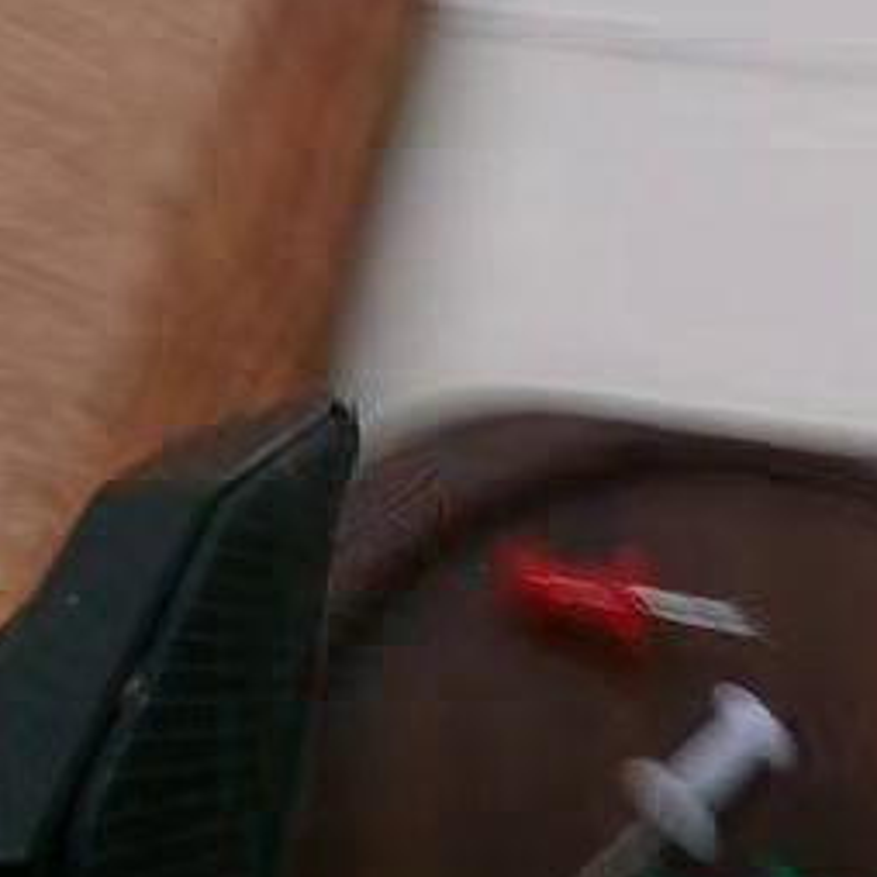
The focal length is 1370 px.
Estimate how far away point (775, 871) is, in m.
0.129
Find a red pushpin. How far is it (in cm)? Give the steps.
Pixel: (609, 599)
Edge pixels: (496, 587), (737, 608)
Apparent size = sqrt((737 - 496)^2 + (608 - 587)^2) = 242 px
Real size: about 2.5 cm
Depth = focal length * real size / apparent size = 1370 * 2.5 / 242 = 14.2 cm
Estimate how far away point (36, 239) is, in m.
0.156
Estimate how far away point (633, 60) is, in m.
0.212
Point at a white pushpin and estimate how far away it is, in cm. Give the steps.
Pixel: (678, 795)
Edge pixels: (627, 769), (716, 845)
Apparent size = sqrt((716 - 627)^2 + (845 - 769)^2) = 117 px
Real size: about 1.1 cm
Depth = focal length * real size / apparent size = 1370 * 1.1 / 117 = 12.9 cm
